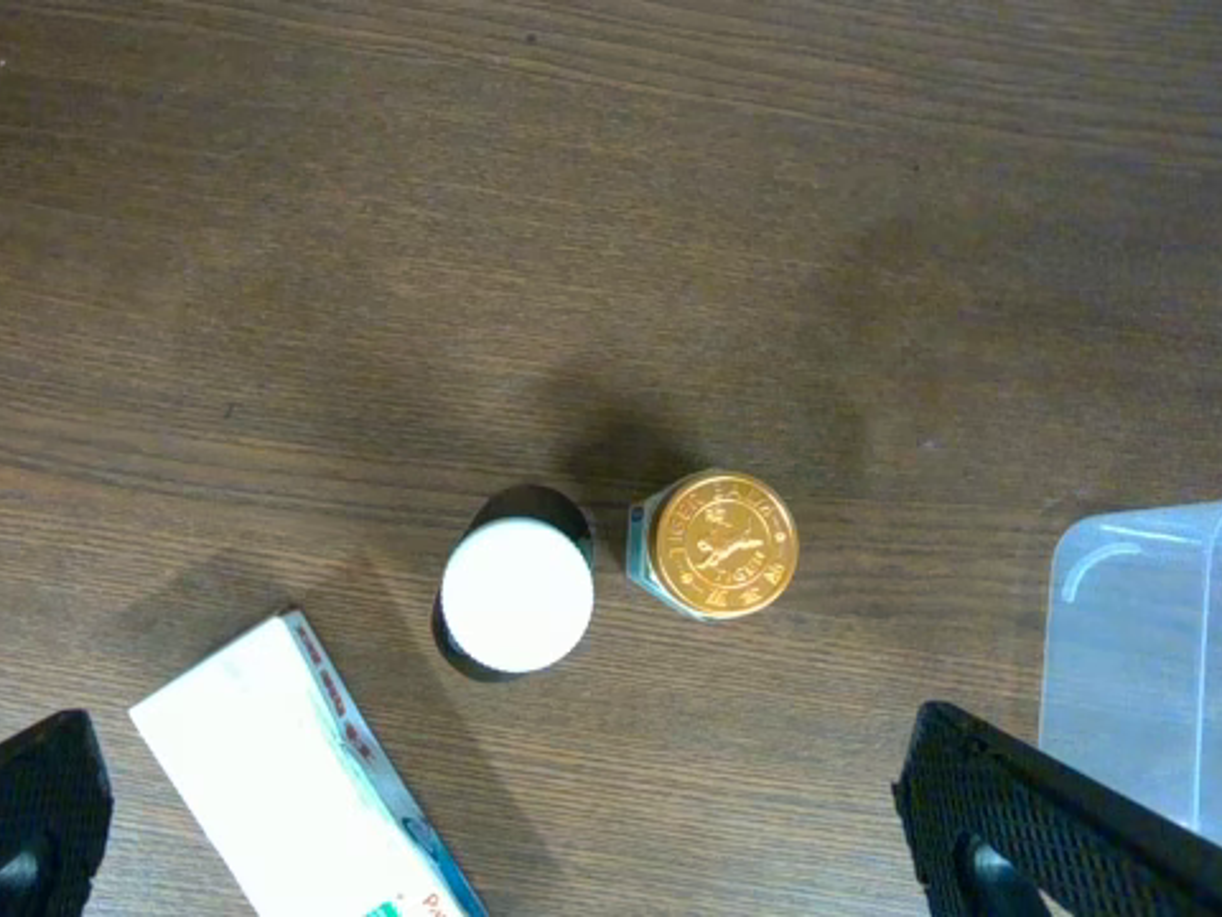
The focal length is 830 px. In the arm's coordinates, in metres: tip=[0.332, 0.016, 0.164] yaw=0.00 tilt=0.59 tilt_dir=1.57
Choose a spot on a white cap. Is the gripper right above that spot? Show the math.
White cap: at (518, 582)
Going straight down, the gripper lands at: (506, 678)
Error right in the image ≈ 0.002 m
Error up in the image ≈ 0.019 m
Image right, in the arm's axes = (cos(yaw), sin(yaw)) = (cos(0.00), sin(0.00)) = (1.000, 0.000)
Image up, in the arm's axes = (-sin(yaw), cos(yaw)) = (0.000, 1.000)
Move = error right * image right + error up * image up = 0.002 * (1.000, 0.000) + 0.019 * (0.000, 1.000) = (0.002, 0.019) m
Goal = tip + move = (0.332, 0.016) + (0.002, 0.019) = (0.334, 0.035) m
Distance to move = sqrt(0.002^2 + 0.019^2) = 0.019 m
Lined up (within 0.02 m)? 0.019 < 0.02, so yes
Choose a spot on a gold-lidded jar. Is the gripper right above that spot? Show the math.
Gold-lidded jar: at (709, 526)
Going straight down, the gripper lands at: (506, 678)
Error right in the image ≈ 0.053 m
Error up in the image ≈ 0.034 m
Image right, in the arm's axes = (cos(yaw), sin(yaw)) = (cos(0.00), sin(0.00)) = (1.000, 0.000)
Image up, in the arm's axes = (-sin(yaw), cos(yaw)) = (0.000, 1.000)
Move = error right * image right + error up * image up = 0.053 * (1.000, 0.000) + 0.034 * (0.000, 1.000) = (0.053, 0.034) m
Goal = tip + move = (0.332, 0.016) + (0.053, 0.034) = (0.385, 0.050) m
Distance to move = sqrt(0.053^2 + 0.034^2) = 0.063 m
Lined up (within 0.02 m)? 0.063 >= 0.02, so no
